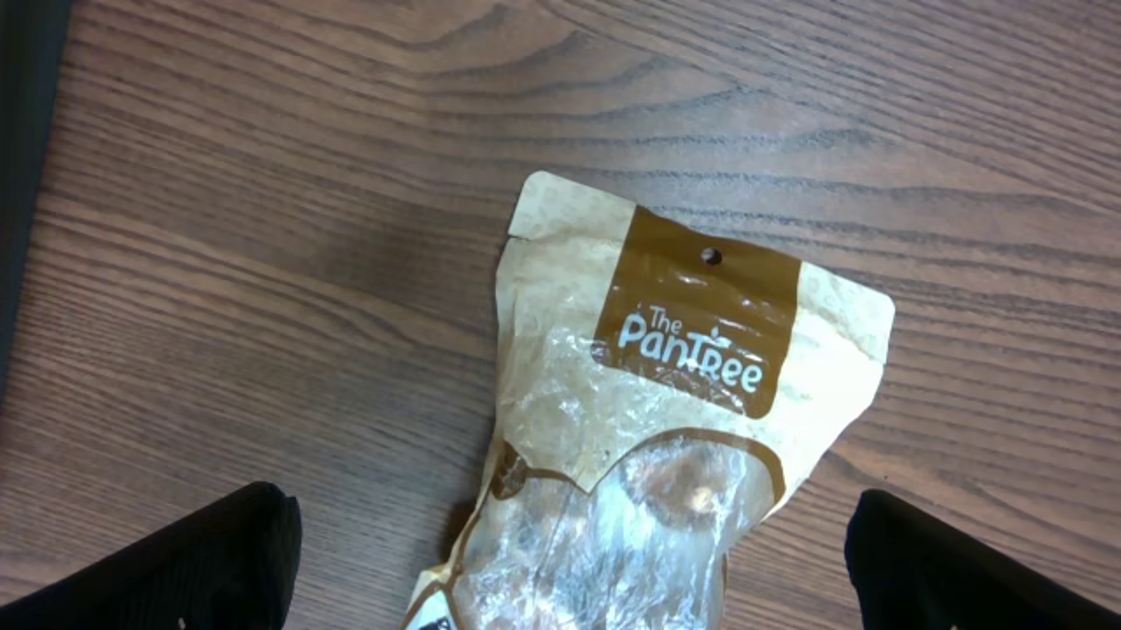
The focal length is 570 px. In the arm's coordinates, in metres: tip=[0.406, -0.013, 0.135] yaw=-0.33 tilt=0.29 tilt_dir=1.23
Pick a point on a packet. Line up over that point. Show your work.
Packet: at (694, 349)
Going straight down, the gripper lands at: (560, 356)
Gap right in the image ≈ 0.048 m
Gap up in the image ≈ 0.004 m
Image right, in the arm's axes = (cos(yaw), sin(yaw)) = (cos(-0.33), sin(-0.33)) = (0.946, -0.324)
Image up, in the arm's axes = (-sin(yaw), cos(yaw)) = (0.324, 0.946)
Move = gap right * image right + gap up * image up = 0.048 * (0.946, -0.324) + 0.004 * (0.324, 0.946) = (0.047, -0.012) m
Target = tip + move = (0.406, -0.013) + (0.047, -0.012) = (0.453, -0.025) m
Length of the move = sqrt(0.047^2 + (-0.012)^2) = 0.049 m
Lined up before moving (within 0.02 m)? 0.049 >= 0.02, so no
